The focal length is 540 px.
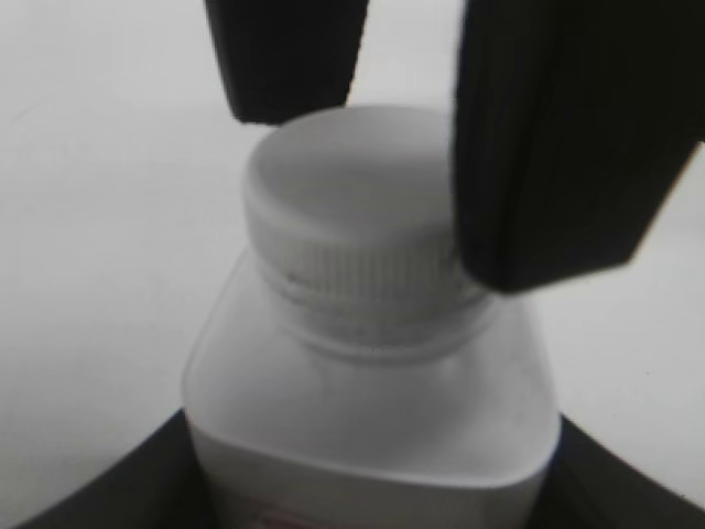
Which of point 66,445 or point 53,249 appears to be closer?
point 66,445

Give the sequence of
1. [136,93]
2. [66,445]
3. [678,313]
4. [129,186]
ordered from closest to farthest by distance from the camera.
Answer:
[66,445] < [678,313] < [129,186] < [136,93]

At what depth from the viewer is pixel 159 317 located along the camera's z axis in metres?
0.19

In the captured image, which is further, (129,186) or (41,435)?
(129,186)

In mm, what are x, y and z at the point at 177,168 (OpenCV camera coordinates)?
(-85, -38, 265)

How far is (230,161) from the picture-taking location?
0.27 meters

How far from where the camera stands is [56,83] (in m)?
0.33

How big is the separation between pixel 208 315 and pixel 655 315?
6.38 inches

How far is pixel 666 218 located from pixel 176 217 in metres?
0.22

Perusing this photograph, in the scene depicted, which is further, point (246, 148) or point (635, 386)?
point (246, 148)

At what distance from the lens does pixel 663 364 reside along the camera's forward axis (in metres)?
0.18

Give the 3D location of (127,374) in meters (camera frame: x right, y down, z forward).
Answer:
(-0.073, 0.041, 0.176)

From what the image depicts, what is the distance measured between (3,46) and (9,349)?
280 mm

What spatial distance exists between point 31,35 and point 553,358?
0.40 m

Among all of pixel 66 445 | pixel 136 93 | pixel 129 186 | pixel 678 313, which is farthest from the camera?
pixel 136 93

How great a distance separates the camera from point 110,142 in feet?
0.92

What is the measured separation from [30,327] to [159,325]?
0.144 feet

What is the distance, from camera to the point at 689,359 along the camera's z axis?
185 millimetres

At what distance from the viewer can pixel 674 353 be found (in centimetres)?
18.7

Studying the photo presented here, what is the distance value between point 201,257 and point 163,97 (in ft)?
0.47

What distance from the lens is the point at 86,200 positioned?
246 mm

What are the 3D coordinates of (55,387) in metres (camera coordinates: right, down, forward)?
(-0.093, 0.044, 0.172)

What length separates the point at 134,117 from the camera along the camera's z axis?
0.30m
